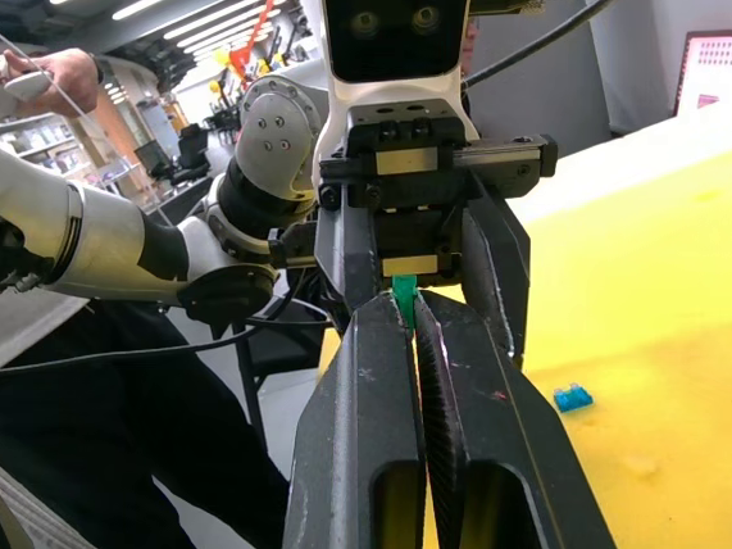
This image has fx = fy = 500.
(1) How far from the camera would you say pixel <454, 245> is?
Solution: about 16.0 centimeters
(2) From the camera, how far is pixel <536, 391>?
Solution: about 6.8 centimeters
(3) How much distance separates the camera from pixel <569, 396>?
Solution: about 28.0 centimeters
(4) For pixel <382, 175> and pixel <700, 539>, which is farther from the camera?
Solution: pixel <700, 539>
